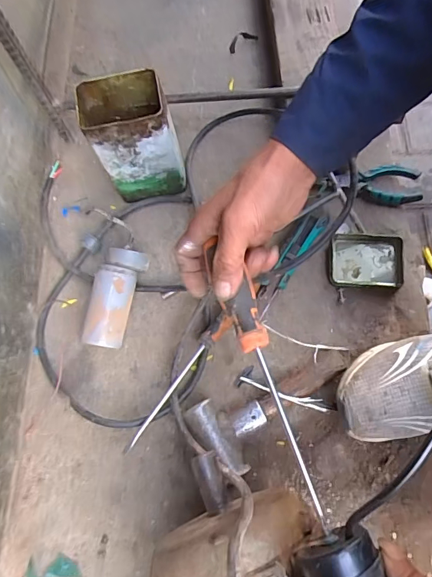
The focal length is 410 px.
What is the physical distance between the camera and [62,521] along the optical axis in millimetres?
489

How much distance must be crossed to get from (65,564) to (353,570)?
0.348 meters

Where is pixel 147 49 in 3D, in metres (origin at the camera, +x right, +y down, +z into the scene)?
(-0.119, -0.418, 0.727)

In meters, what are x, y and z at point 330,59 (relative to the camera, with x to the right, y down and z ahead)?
(0.091, -0.180, 0.318)

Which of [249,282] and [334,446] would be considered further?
[334,446]

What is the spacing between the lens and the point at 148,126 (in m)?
0.475

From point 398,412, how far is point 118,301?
0.343 m

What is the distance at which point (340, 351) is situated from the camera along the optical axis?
20.47 inches

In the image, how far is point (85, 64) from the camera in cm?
73.2

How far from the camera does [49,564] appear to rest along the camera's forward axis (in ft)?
1.558

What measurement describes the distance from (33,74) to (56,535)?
566mm

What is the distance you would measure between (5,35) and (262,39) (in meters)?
0.393

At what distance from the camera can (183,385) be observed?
0.512 metres

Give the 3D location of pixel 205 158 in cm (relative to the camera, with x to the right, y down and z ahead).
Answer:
(-1.5, -19.6, 62.4)

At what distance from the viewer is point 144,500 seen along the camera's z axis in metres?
0.488

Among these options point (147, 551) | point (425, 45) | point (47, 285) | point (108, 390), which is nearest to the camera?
point (425, 45)

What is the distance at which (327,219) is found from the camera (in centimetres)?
56.2

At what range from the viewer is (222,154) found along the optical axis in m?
0.626

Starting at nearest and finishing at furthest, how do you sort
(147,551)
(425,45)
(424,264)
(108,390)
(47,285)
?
(425,45) < (147,551) < (108,390) < (47,285) < (424,264)

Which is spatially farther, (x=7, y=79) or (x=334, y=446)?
(x=7, y=79)

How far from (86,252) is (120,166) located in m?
0.131

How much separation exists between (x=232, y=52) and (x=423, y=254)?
19.39 inches
